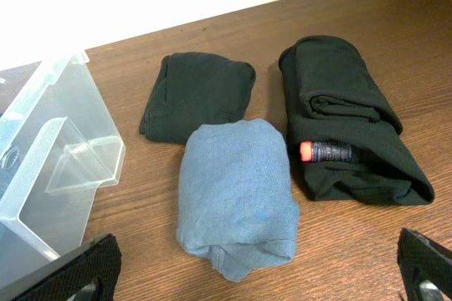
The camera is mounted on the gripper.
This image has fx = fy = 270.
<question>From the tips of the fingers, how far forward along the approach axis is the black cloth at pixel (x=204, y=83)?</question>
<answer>I'd say 23.3 centimetres.</answer>
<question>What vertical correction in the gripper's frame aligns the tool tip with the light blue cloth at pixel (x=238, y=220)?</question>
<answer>You'd move 4.9 centimetres down.</answer>
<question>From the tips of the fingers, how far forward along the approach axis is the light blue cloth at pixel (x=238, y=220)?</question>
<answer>I'd say 7.5 centimetres.</answer>
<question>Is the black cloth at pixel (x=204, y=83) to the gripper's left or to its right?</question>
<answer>Left, as far as I can tell.</answer>
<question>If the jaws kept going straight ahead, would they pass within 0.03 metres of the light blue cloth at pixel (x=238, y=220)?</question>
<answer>No</answer>
